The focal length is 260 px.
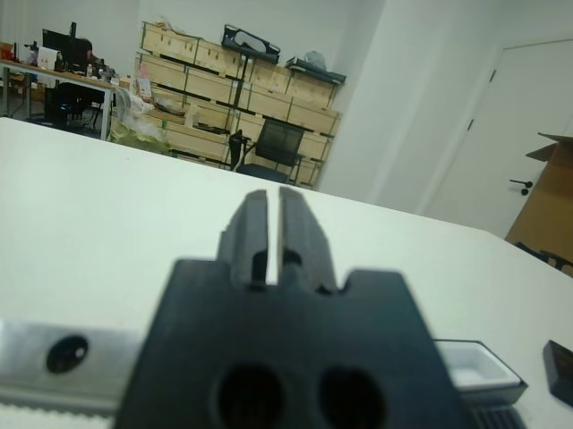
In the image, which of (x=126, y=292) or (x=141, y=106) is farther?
(x=141, y=106)

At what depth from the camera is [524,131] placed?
199.5 centimetres

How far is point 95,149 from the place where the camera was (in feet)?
1.771

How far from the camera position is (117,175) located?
433mm

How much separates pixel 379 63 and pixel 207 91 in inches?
65.83

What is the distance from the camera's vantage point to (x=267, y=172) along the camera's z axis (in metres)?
2.354

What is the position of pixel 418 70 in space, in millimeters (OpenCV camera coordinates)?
(1394, -1378, 2480)

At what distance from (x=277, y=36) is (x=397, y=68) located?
1.350 m

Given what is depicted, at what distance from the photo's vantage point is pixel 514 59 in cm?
219.3

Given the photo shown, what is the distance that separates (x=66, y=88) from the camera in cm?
275.4

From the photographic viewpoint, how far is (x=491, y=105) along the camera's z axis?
2333 millimetres

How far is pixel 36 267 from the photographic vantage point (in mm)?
203

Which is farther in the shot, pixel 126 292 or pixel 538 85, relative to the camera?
pixel 538 85

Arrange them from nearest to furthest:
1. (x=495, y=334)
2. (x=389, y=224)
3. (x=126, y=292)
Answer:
1. (x=126, y=292)
2. (x=495, y=334)
3. (x=389, y=224)

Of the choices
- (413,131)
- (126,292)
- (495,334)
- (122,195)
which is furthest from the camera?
(413,131)

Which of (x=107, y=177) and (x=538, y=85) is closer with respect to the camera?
(x=107, y=177)

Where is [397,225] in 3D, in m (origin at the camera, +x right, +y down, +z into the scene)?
(0.303, 0.024, 0.630)

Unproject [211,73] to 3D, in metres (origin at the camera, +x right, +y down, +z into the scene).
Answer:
(-0.593, -1.434, 2.658)

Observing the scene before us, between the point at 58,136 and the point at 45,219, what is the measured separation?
405mm

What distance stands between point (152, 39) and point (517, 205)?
3502 mm

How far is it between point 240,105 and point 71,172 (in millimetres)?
2394

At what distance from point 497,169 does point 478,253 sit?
7.012 ft

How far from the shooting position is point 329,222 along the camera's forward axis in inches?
19.88
